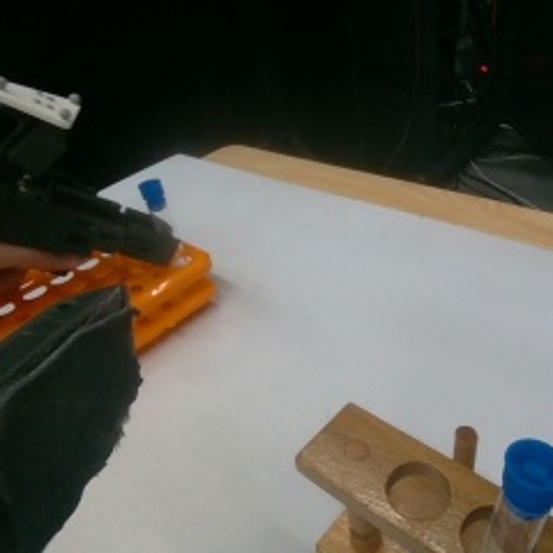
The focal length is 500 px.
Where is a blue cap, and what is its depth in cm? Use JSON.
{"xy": [535, 466], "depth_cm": 13.7}
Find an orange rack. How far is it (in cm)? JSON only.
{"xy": [173, 291], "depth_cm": 37.8}
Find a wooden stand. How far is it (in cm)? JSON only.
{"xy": [418, 498], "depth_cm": 17.9}
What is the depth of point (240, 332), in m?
0.389
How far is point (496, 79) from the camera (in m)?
2.051
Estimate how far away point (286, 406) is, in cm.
32.4
